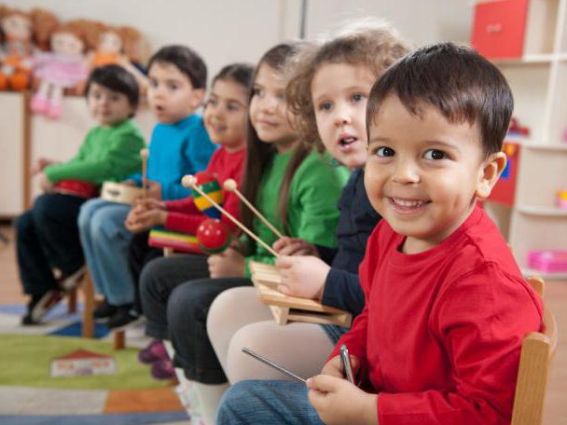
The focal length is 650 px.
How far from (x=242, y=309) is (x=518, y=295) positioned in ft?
2.01

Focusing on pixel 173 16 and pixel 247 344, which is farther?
pixel 173 16

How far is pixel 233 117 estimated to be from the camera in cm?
160

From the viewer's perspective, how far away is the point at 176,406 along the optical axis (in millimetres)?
1551

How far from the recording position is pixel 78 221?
2.00 metres

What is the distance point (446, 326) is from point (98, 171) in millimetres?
1641

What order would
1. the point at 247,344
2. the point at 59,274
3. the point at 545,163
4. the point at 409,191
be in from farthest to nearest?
the point at 545,163, the point at 59,274, the point at 247,344, the point at 409,191

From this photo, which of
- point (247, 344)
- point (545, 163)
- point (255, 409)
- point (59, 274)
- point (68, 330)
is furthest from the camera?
point (545, 163)

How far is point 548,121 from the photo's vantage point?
3192mm

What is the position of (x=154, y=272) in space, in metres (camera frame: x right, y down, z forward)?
(-0.29, 0.13, 1.47)

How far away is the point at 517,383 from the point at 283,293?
0.46 m

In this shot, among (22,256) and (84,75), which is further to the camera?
(84,75)

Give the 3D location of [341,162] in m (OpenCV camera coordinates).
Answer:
(0.10, -0.09, 1.12)

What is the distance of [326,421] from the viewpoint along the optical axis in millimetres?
716

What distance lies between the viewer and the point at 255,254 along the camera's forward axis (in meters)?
1.45

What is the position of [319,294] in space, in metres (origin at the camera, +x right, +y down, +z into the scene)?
(0.05, 0.12, 1.00)

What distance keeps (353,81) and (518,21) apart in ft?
8.73

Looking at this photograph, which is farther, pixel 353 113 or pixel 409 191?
pixel 353 113

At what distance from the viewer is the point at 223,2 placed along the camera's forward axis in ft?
13.5

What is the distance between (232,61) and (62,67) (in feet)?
3.53

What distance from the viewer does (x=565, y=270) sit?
3250 millimetres

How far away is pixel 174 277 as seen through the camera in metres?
1.46

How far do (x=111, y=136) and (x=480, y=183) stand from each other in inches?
65.3
